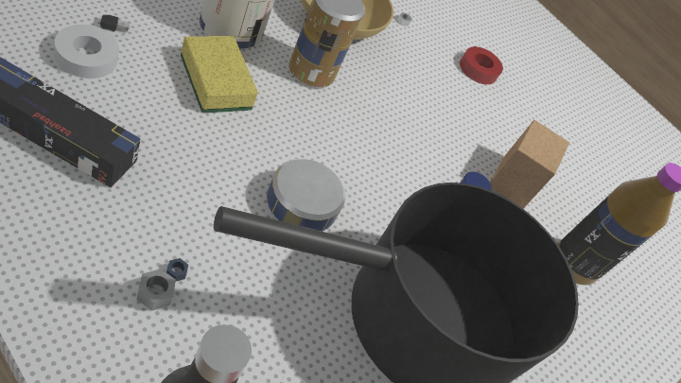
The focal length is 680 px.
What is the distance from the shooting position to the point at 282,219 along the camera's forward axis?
2.431 feet

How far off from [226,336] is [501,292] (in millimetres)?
465

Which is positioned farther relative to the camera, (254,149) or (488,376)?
(254,149)

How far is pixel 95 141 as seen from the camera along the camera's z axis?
68.3cm

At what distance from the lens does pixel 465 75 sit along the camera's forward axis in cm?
104.1

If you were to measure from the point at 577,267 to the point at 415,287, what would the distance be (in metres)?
0.219

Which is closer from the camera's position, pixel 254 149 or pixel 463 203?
pixel 463 203

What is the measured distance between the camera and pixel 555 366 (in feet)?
2.490

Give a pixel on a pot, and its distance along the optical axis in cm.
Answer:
(455,280), 78.0 cm

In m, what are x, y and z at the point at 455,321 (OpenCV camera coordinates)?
(0.126, 0.142, 0.745)

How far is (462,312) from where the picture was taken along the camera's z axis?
756 millimetres

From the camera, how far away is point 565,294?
0.690 metres

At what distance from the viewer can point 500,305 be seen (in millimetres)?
780

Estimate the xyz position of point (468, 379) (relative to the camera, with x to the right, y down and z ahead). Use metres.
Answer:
(0.118, 0.174, 0.629)

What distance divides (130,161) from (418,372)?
36.7 cm

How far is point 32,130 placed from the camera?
690 mm

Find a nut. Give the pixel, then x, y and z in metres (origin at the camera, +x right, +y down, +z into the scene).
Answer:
(158, 280), at (-0.175, 0.086, 0.647)

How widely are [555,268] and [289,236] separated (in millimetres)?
300
